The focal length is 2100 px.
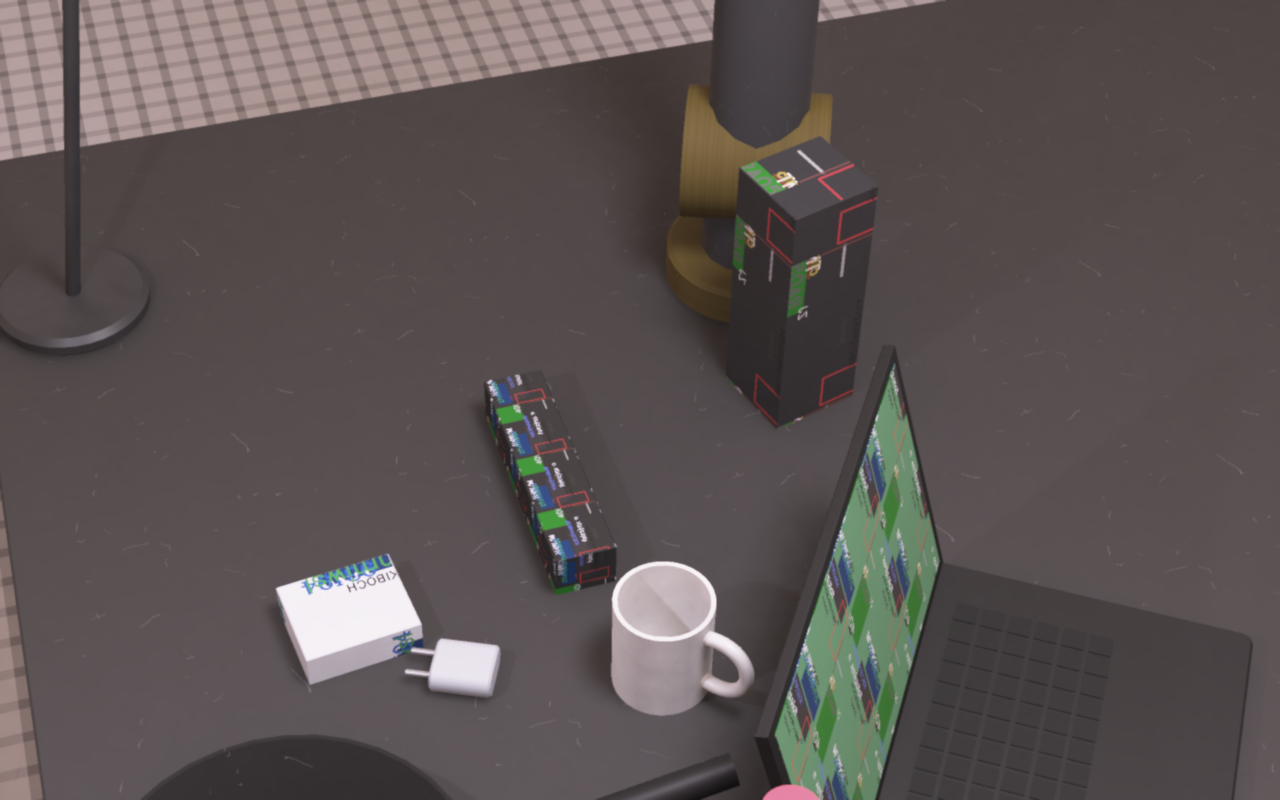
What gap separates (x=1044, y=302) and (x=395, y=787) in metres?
0.708

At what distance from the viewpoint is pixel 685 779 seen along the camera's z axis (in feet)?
4.268

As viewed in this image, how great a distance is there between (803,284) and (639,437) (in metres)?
0.186

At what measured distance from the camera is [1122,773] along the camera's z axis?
54.35 inches

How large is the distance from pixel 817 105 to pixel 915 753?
1.716 ft

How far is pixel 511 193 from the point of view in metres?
1.822

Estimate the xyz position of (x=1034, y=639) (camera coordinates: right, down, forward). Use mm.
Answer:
(275, 167, 1460)

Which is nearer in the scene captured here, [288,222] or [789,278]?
[789,278]

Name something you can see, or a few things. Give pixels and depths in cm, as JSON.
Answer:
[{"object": "box", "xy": [550, 483], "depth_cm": 152.3}]

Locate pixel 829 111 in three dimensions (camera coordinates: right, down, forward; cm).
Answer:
(14.7, -22.3, 162.4)

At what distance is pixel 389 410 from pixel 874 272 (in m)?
0.427

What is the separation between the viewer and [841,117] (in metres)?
1.910

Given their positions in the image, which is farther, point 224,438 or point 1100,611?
point 224,438

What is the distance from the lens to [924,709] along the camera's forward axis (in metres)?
1.415

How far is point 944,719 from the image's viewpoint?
55.44 inches

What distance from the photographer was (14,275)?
1706 millimetres

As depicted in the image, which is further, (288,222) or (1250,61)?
(1250,61)

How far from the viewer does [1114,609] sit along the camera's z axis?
1481 millimetres
